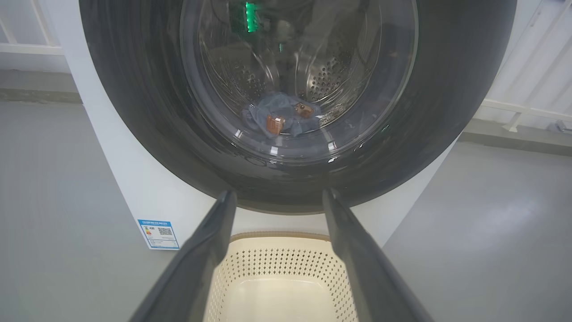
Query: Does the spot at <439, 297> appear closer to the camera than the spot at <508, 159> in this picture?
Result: Yep.
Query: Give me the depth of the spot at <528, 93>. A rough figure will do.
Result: The camera sees the spot at <528, 93> at a depth of 1053 millimeters.
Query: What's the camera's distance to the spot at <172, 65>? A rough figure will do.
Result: The scene depth at the spot at <172, 65> is 250 millimeters.
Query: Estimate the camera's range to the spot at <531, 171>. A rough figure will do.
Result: By my estimate, the spot at <531, 171> is 1062 millimeters from the camera.
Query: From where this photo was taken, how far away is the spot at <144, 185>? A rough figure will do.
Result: The range from the camera to the spot at <144, 185> is 361 millimeters.
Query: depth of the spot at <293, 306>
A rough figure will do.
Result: Relative to the camera, the spot at <293, 306> sits at a depth of 435 millimeters.
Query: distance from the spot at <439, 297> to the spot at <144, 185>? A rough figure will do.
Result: Straight-line distance, the spot at <439, 297> to the spot at <144, 185>: 671 millimeters.
